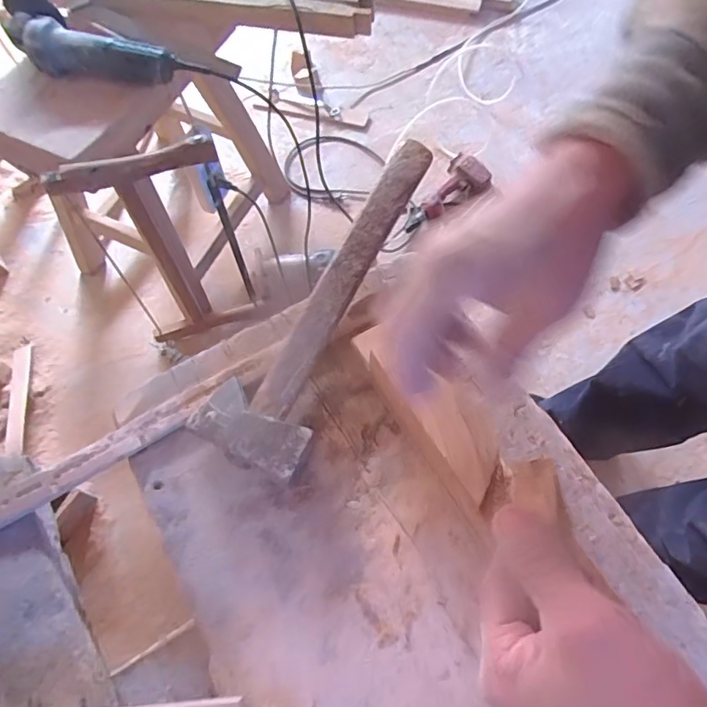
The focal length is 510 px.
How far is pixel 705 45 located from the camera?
8.91 inches

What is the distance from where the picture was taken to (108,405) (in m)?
1.129

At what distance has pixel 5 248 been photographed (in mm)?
1265

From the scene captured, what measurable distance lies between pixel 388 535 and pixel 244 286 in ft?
2.969

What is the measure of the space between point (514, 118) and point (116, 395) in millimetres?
1277

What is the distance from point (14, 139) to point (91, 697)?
778 mm

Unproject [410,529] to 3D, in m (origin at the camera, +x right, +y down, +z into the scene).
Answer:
(0.041, 0.127, 0.368)

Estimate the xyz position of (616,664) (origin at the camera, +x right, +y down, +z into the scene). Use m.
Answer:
(0.097, 0.114, 0.187)

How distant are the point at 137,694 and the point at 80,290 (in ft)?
3.530

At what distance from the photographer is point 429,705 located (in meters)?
0.326

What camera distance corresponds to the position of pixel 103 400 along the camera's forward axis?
1128 mm

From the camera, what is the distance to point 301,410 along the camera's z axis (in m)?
0.410

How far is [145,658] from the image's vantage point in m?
0.373

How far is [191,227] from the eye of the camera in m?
1.342

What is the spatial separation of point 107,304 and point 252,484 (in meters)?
1.026

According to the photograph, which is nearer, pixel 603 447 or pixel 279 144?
pixel 603 447

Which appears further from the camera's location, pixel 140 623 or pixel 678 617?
pixel 140 623

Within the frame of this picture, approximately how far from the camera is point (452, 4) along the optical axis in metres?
1.676

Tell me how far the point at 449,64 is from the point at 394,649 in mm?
1584

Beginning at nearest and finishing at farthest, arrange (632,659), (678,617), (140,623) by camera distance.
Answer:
(632,659) → (678,617) → (140,623)

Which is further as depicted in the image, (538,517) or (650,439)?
(650,439)

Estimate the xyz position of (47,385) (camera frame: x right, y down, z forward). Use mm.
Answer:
(-675, 70, 1125)

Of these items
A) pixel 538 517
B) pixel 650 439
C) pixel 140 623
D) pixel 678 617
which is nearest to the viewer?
pixel 538 517
